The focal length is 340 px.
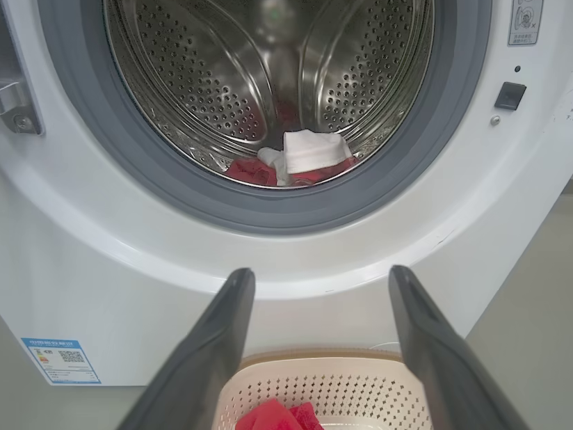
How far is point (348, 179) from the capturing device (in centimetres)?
37.5

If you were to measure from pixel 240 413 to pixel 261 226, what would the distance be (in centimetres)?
26.9

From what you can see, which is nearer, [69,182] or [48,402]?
[69,182]

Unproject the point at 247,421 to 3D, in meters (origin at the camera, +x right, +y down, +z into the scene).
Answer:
(-0.051, 0.267, 0.437)

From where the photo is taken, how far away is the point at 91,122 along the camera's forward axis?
0.285m

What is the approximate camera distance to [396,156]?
330mm

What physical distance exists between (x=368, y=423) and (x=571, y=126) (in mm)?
465

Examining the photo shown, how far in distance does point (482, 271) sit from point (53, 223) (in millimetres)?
453

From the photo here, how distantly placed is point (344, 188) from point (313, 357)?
0.229 metres

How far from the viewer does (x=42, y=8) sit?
239mm

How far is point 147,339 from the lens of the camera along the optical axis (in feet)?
1.448

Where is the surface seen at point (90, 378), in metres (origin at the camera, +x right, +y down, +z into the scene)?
(-0.277, 0.231, 0.495)

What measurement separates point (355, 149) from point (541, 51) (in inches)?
8.06

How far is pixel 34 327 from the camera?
42.1 cm

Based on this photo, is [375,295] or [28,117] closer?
[28,117]

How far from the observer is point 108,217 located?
1.130 feet

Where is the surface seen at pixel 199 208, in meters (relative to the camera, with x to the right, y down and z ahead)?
(-0.086, -0.006, 0.347)

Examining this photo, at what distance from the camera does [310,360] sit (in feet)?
1.445

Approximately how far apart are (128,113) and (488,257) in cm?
40.3

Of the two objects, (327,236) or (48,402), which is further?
(48,402)

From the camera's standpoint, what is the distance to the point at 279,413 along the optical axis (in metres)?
0.424
